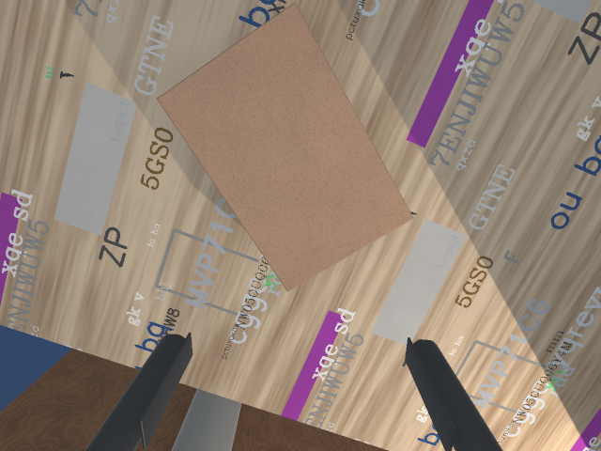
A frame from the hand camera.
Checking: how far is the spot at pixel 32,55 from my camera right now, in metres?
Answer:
0.241 metres.
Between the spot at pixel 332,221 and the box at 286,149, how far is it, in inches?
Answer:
2.2 inches.
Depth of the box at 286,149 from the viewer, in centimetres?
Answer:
20.8 centimetres.
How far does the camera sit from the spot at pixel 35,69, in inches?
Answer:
9.6 inches.
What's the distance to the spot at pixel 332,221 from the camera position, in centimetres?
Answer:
21.9 centimetres.
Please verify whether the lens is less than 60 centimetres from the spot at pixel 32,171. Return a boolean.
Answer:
True
